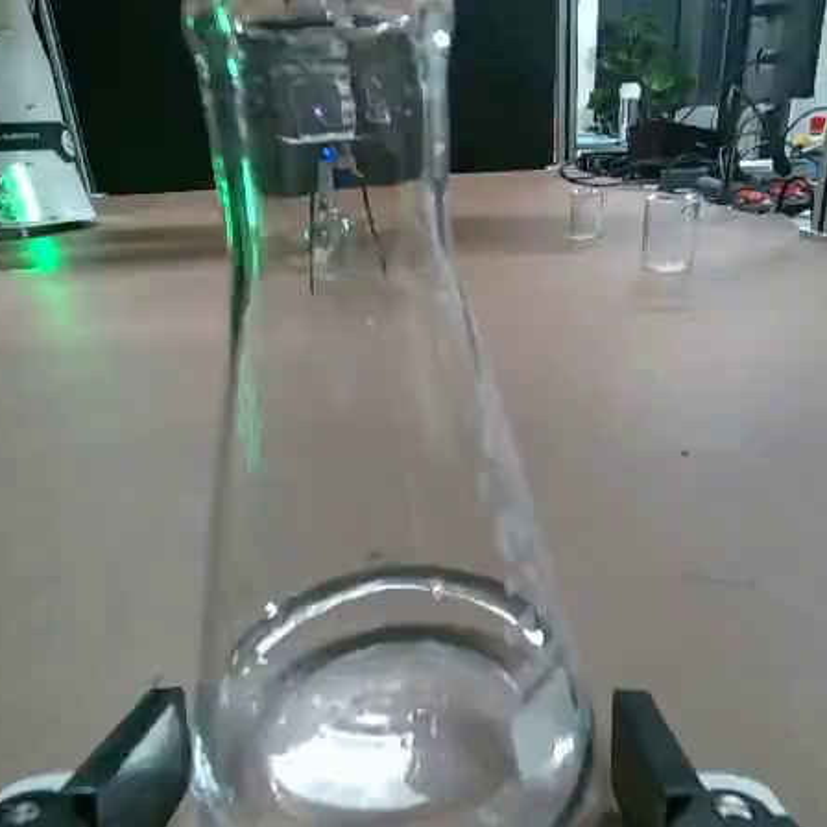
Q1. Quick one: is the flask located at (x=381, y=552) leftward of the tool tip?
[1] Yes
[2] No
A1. [1] Yes

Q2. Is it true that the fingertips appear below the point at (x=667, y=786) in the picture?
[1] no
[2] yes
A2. [1] no

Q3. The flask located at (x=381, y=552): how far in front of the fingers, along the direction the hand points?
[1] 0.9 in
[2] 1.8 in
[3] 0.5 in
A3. [2] 1.8 in

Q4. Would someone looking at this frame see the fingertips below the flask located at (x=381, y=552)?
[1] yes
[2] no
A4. [1] yes

